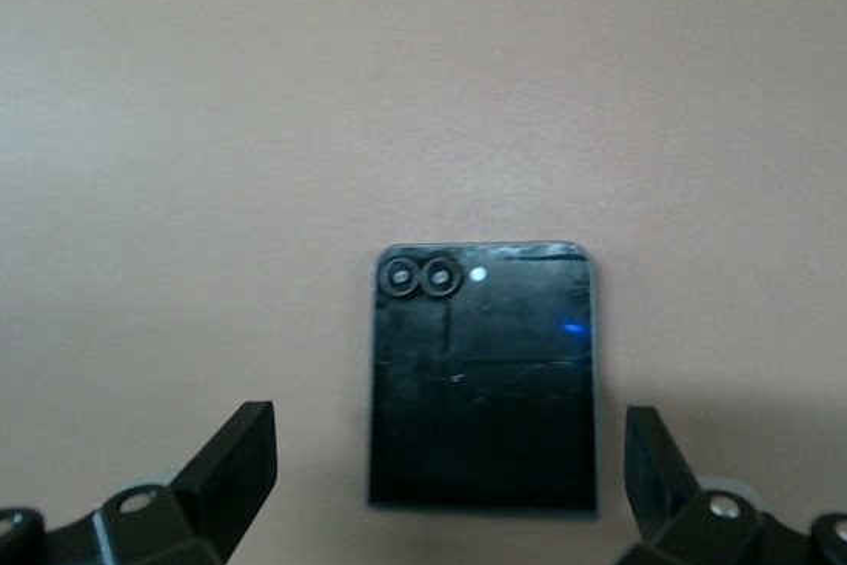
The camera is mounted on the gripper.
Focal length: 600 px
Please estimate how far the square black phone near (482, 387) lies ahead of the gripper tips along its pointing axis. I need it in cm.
Looks like 2.6 cm.
